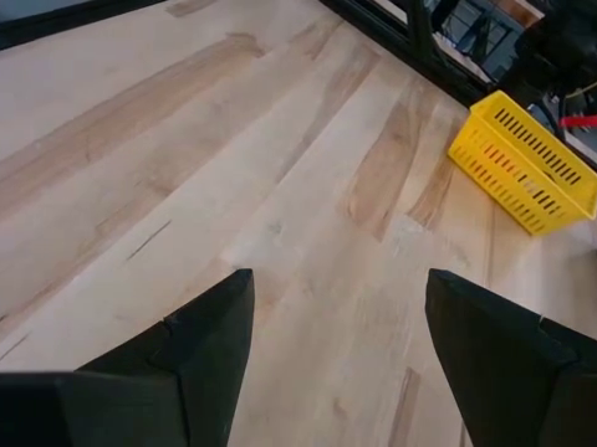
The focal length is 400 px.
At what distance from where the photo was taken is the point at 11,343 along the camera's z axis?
0.17 metres

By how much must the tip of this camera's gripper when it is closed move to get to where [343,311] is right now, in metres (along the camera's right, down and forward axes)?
(0.014, 0.035, 0.138)

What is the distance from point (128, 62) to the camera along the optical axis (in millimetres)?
294

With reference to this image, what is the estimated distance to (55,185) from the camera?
214 mm

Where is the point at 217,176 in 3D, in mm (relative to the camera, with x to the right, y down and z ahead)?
(-53, -31, 266)

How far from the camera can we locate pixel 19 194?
203 mm

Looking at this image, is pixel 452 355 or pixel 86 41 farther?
pixel 86 41

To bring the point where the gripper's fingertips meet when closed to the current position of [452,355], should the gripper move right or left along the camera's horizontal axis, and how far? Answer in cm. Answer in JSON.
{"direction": "right", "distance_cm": 2.1}

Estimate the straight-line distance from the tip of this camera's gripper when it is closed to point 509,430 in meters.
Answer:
0.05

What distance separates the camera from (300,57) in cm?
41.0

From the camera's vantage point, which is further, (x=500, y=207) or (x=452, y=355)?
(x=500, y=207)

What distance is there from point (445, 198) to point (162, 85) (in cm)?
26.0

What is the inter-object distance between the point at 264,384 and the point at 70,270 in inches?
4.22

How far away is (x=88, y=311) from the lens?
0.18 m

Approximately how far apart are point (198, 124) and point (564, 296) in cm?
35.0

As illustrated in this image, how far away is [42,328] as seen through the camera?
17.4 centimetres

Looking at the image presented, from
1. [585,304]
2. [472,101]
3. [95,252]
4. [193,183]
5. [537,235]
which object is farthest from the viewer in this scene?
[472,101]

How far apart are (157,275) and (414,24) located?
45.5 cm

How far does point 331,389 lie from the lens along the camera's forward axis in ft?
0.70

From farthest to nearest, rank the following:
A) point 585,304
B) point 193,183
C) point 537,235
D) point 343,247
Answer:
point 537,235, point 585,304, point 343,247, point 193,183

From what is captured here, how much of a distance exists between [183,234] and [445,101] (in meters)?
0.41

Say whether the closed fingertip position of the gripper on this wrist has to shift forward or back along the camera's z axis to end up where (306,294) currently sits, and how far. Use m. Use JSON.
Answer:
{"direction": "forward", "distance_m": 0.133}

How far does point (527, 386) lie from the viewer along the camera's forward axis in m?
0.07

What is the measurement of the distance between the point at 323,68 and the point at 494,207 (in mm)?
225

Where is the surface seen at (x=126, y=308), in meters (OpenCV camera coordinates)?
(-0.081, 0.040, 0.193)

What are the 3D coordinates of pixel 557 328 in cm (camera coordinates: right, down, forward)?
(4.6, 1.9, 7.1)
